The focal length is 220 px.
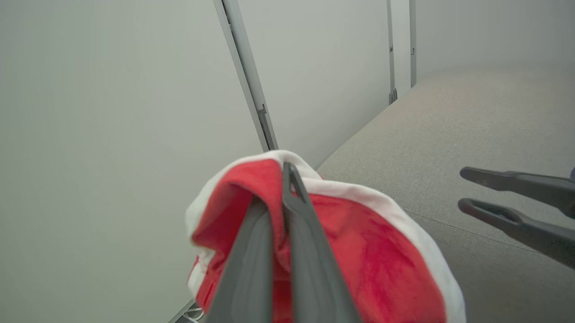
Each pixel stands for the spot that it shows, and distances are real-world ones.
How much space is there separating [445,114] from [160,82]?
76.5 centimetres

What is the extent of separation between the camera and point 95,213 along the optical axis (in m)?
0.46

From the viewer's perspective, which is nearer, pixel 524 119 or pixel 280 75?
pixel 524 119

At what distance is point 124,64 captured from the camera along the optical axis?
0.46 meters

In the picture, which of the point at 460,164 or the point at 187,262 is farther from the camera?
the point at 187,262

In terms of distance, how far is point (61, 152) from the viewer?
0.40 metres

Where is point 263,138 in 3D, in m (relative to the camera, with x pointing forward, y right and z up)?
(0.774, -0.084, 0.057)

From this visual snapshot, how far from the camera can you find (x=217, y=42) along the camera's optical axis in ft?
1.96

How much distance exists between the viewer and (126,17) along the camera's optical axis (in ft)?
1.46

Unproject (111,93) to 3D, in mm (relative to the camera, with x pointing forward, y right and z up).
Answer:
(448, -370, 127)

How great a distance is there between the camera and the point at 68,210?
1.380 feet

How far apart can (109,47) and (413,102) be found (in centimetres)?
88.3

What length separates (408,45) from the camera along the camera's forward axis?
1.32 metres

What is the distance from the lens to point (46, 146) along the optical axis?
38.5 cm

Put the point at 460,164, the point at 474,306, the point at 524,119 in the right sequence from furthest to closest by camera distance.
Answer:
the point at 524,119, the point at 460,164, the point at 474,306

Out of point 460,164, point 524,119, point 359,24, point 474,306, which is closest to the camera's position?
point 474,306

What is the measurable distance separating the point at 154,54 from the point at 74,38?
143 mm

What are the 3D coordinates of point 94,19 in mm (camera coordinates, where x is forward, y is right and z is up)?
(407, -379, 266)

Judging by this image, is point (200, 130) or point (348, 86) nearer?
point (200, 130)

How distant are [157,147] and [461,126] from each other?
2.492 ft

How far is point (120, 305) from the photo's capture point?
50.9 centimetres

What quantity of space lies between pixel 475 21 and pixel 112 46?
147.4 centimetres

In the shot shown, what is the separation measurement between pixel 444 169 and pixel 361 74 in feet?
2.89
